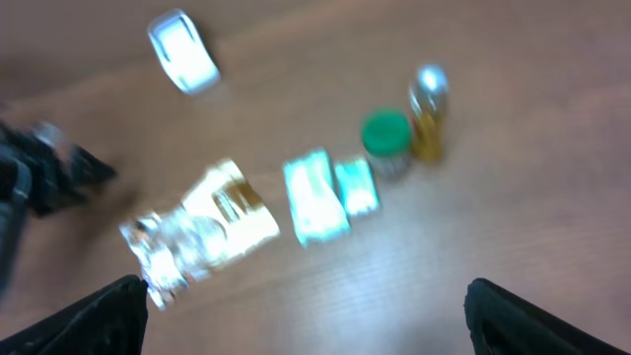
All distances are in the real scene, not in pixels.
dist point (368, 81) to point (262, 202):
28.1 centimeters
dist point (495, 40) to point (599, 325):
43.1 centimeters
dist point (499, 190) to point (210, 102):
54.1 centimeters
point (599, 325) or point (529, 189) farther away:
point (529, 189)
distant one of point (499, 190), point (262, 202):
point (262, 202)
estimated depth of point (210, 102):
65.2 centimeters
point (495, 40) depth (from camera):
53.0 centimeters
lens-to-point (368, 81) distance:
56.7 centimeters
